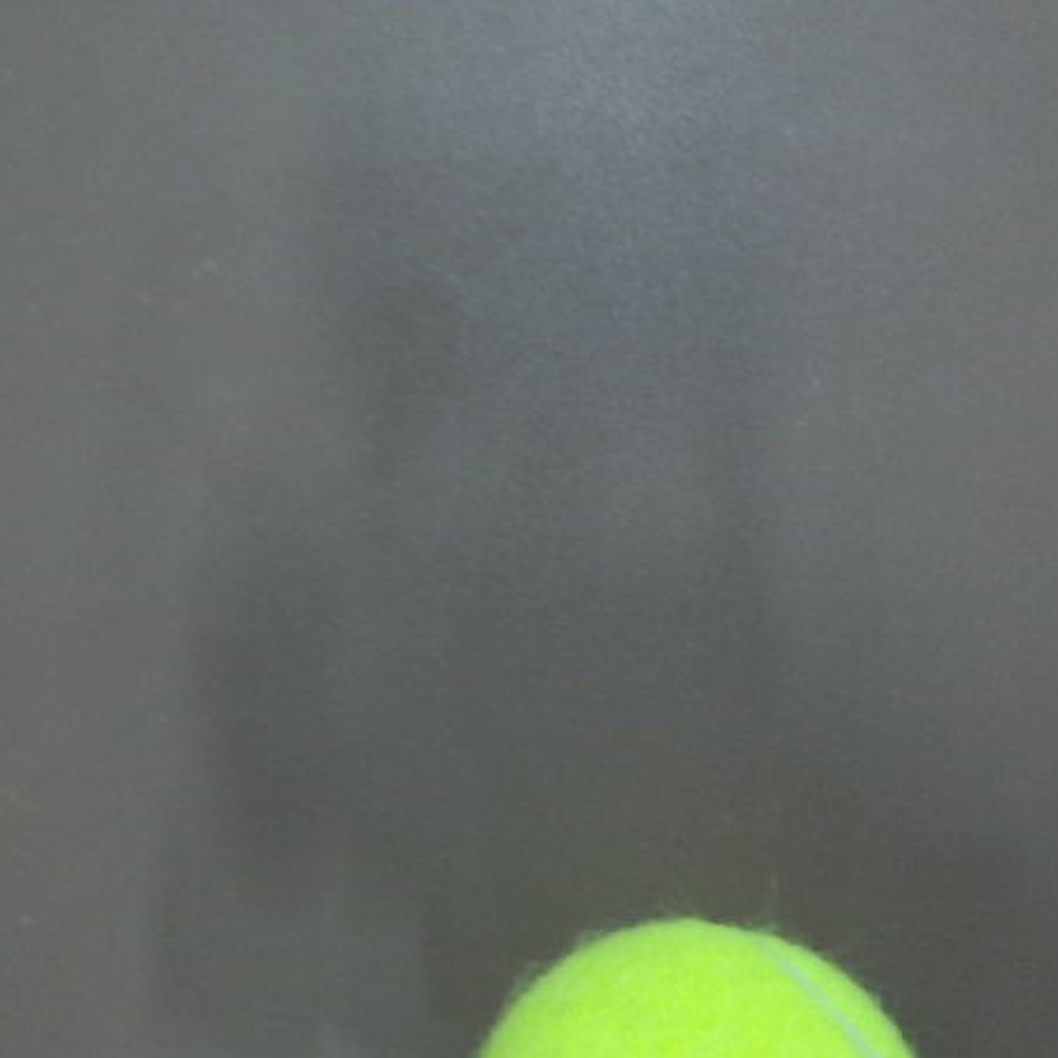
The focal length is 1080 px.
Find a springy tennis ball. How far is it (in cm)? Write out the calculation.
Pixel: (674, 1019)
Edges: (502, 1018), (886, 1018)
Size in the image = 886 - 502 = 384 px
Actual size ≈ 5.4 cm
Distance from the camera = focal length * actual size / size in the image = 1080 * 5.4 / 384 = 15.2 cm
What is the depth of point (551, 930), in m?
0.188
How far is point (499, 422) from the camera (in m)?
0.203
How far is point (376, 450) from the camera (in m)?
0.201
